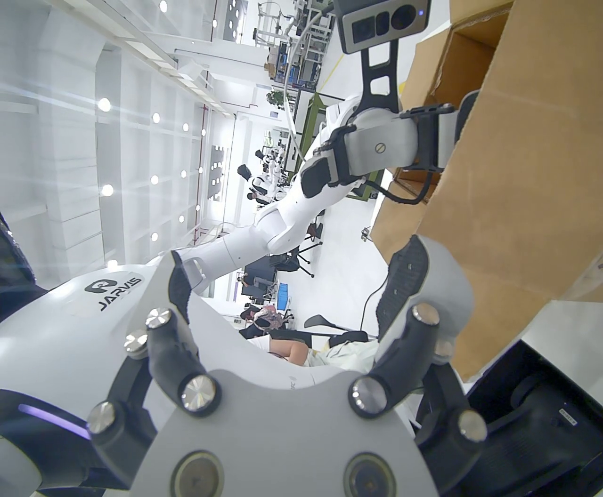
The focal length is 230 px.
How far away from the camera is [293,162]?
2.195 meters

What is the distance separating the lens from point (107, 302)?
0.269 meters

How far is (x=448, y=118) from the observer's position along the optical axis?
14.6 cm

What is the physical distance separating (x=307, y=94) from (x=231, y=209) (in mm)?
5335

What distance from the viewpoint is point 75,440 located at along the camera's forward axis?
0.198 metres

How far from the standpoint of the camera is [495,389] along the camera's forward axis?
0.544 m

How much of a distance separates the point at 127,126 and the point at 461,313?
5810 millimetres

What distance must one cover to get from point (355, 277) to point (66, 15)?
5454mm

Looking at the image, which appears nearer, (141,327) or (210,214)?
(141,327)

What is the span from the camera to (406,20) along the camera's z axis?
0.490ft

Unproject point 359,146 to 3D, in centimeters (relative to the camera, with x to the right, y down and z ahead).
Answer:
(5.9, -8.0, 19.1)

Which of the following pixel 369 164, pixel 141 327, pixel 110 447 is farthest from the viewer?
pixel 369 164

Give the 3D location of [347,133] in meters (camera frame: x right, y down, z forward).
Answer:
(0.048, -0.090, 0.188)

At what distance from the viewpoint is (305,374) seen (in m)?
0.370

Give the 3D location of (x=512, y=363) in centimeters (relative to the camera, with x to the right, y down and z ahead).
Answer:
(58.6, 32.7, 52.7)

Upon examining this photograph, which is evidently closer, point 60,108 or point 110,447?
point 110,447

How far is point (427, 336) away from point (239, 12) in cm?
760.9

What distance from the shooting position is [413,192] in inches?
13.40

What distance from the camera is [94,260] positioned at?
424.9 centimetres

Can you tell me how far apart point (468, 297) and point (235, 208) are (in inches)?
273.57

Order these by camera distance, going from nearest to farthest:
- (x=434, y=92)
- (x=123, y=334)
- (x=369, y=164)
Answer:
1. (x=369, y=164)
2. (x=123, y=334)
3. (x=434, y=92)

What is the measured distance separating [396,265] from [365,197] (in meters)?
2.007
